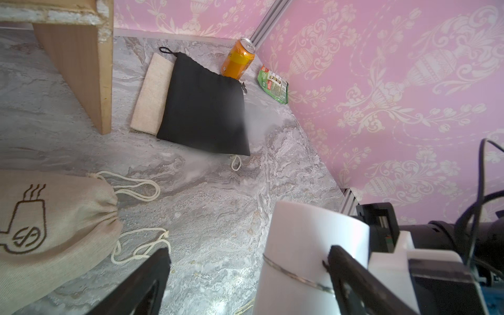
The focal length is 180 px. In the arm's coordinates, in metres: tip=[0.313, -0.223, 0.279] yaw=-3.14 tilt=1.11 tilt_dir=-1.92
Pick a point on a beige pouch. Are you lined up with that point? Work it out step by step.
Beige pouch: pixel (41, 226)
Going straight down, the gripper lands at: (154, 262)
Gap right in the picture ~ -0.129 m
Gap up in the picture ~ 0.028 m
Picture right, in the arm's axes = (cos(yaw), sin(yaw)) = (cos(-3.14), sin(-3.14)) = (-1.000, -0.002)
Picture up, in the arm's axes = (-sin(yaw), cos(yaw)) = (0.002, -1.000)
Move = gap right * picture right + gap up * picture up = -0.129 * (-1.000, -0.002) + 0.028 * (0.002, -1.000) = (0.129, -0.028) m
Goal = tip + move = (0.313, -0.223) + (0.129, -0.028) = (0.442, -0.251) m
Length of the move = sqrt(0.129**2 + (-0.028)**2) = 0.132 m
Lined up (within 0.02 m)? 0.132 >= 0.02, so no
